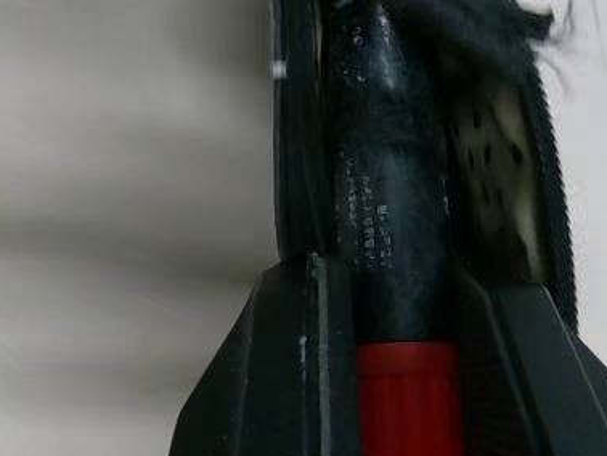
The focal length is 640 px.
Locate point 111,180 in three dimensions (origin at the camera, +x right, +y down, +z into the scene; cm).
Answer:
(-5.0, -1.2, 16.6)

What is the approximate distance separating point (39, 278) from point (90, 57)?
0.198 feet

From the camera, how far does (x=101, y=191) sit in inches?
6.47

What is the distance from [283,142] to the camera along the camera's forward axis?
101 mm

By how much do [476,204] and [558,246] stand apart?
0.014m

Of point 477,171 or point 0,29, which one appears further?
point 0,29

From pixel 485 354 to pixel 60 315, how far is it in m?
0.114

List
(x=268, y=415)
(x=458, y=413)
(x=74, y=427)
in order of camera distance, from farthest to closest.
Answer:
(x=74, y=427) → (x=458, y=413) → (x=268, y=415)

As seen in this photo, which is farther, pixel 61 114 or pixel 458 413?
pixel 61 114

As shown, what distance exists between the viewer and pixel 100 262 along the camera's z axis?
0.161 metres

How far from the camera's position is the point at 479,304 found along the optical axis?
7.8 centimetres

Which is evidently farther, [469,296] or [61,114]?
[61,114]

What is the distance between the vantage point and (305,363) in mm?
66

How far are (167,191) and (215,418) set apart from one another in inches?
4.56

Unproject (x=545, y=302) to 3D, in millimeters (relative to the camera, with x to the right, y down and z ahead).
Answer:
(30, 9, 77)

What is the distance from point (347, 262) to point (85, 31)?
117 mm

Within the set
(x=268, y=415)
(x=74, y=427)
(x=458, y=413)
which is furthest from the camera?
(x=74, y=427)

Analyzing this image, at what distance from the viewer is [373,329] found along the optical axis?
8.6 centimetres

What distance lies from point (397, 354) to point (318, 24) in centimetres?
5.4

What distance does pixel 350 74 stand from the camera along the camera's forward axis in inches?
3.85

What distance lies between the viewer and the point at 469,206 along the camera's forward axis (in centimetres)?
10.2

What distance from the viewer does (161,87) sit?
7.00 inches

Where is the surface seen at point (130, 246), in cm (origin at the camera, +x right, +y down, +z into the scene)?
(-4.4, 0.5, 16.5)
